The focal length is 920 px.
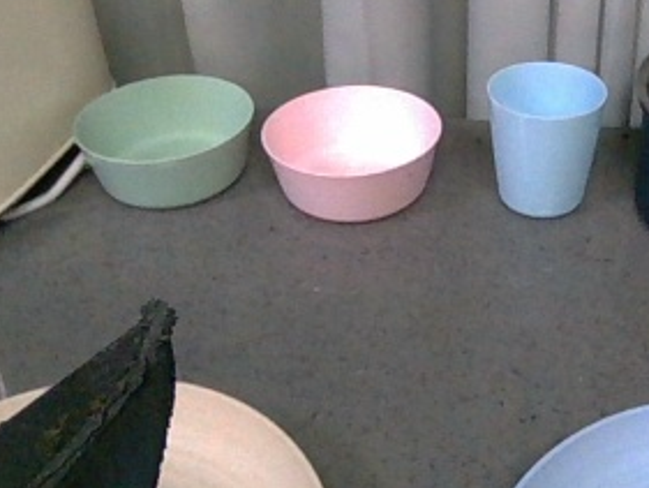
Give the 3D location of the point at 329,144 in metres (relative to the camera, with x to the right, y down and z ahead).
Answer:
(0.004, -0.072, 0.667)

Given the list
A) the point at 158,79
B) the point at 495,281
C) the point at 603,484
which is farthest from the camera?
the point at 158,79

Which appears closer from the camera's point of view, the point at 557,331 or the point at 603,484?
the point at 603,484

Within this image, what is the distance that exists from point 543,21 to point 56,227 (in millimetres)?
358

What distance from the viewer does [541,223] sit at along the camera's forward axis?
58.9cm

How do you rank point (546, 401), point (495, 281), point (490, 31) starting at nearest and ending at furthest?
point (546, 401)
point (495, 281)
point (490, 31)

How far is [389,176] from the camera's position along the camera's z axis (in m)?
0.584

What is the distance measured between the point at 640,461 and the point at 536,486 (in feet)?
0.175

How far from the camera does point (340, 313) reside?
0.536 metres

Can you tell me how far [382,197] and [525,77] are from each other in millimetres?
128

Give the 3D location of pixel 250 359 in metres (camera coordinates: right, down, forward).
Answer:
(-0.037, 0.060, 0.511)

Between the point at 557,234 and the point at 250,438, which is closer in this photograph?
the point at 250,438

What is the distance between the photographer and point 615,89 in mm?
655

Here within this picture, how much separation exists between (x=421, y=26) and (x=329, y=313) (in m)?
0.249

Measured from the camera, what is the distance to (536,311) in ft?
1.713

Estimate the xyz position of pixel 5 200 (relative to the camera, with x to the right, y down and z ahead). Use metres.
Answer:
(-0.200, -0.030, 0.623)

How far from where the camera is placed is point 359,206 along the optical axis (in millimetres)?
594

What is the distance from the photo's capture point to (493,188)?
625 mm

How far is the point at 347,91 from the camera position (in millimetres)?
667

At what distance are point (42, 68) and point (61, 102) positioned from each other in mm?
31

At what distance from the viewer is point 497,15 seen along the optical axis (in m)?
0.635

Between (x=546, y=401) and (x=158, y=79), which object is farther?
(x=158, y=79)

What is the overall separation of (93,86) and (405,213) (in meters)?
0.261
